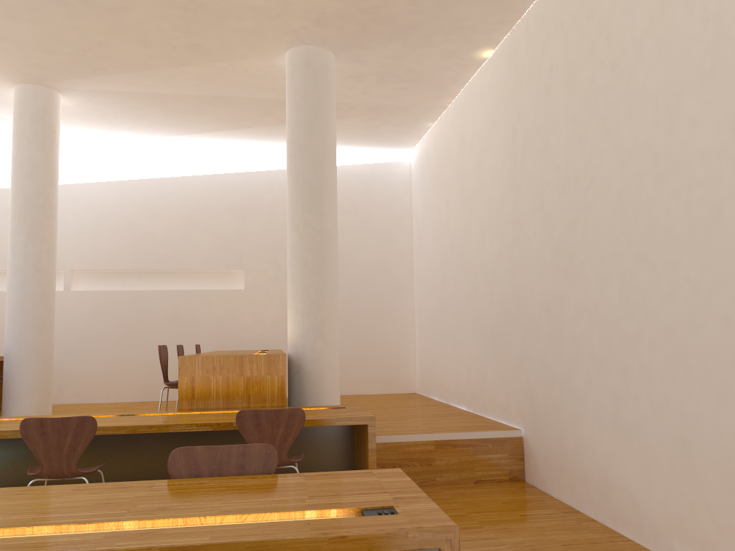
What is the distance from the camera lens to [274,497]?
193cm

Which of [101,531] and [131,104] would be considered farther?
[131,104]

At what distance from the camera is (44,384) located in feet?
20.2

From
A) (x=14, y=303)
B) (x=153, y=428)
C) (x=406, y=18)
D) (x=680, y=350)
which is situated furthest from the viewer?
(x=14, y=303)

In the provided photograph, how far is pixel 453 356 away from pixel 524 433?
1973mm

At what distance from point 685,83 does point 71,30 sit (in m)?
4.64

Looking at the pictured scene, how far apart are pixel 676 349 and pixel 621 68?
5.05ft

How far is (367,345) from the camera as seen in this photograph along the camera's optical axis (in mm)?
8459

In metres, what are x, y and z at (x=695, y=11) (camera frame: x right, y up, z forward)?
(1.46, 1.17, 2.86)

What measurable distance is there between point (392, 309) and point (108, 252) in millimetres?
3693

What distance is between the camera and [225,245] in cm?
832

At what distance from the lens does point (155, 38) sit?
535cm

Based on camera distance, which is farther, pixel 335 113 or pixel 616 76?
pixel 335 113

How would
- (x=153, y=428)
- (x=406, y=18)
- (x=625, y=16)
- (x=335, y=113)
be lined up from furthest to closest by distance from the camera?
(x=335, y=113) → (x=406, y=18) → (x=153, y=428) → (x=625, y=16)

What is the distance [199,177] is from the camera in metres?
8.36

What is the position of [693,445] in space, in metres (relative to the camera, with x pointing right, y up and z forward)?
(1.46, -0.76, 2.90)

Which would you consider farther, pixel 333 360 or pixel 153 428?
pixel 333 360

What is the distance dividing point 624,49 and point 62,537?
338cm

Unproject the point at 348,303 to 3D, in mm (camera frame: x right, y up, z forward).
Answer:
(-253, -373, 8472)

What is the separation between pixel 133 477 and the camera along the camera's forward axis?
441cm

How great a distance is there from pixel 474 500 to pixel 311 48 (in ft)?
12.3

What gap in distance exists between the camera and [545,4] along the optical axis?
4.44 m

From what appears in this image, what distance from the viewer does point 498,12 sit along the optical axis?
15.7 feet
